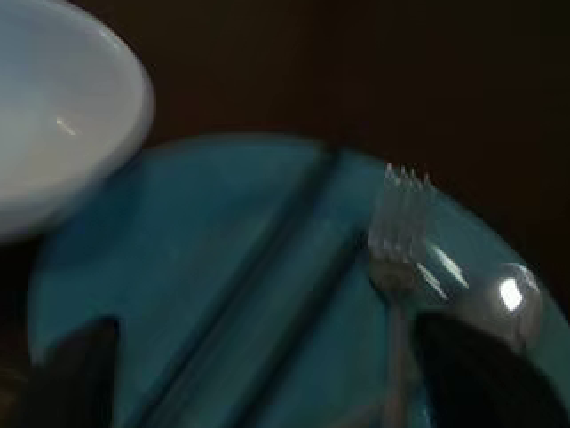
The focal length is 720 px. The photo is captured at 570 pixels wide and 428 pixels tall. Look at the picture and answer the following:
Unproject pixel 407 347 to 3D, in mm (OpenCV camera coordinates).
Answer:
(43, 48, 264)

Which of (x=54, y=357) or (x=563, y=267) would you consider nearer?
(x=54, y=357)

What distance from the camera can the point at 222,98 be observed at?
359 mm

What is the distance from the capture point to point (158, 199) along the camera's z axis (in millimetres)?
274

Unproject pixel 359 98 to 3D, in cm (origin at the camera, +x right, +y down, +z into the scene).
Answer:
(3.9, -6.1, 39.7)

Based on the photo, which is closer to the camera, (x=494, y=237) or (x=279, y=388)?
(x=279, y=388)

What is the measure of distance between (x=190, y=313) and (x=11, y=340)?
63 millimetres

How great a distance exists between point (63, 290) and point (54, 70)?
0.109 meters

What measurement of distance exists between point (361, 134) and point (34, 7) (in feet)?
0.547

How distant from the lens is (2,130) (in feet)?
0.954

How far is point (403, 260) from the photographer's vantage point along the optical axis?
11.63 inches

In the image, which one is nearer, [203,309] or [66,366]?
[66,366]

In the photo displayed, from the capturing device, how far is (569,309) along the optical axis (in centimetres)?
30.9

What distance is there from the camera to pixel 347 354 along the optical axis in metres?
0.259

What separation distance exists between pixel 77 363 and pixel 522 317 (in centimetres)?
22.5

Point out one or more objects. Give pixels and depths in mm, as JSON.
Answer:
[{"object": "round blue plate", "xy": [217, 370], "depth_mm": 240}, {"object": "fork", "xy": [396, 370], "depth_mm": 255}]

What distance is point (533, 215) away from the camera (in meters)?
0.355

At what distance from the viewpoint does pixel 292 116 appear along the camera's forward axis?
36.4cm
